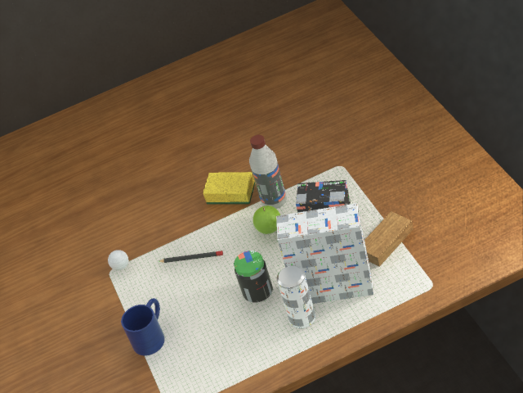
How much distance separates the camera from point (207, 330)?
about 2.08 m

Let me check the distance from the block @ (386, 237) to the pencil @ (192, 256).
about 0.41 m

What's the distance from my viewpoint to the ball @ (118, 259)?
about 2.21 m

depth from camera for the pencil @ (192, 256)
about 2.21 m

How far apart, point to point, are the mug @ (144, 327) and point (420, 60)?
about 0.91 m

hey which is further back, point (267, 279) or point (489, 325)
point (489, 325)

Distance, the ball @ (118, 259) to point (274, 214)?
about 0.34 m

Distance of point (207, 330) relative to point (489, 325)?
about 0.99 m

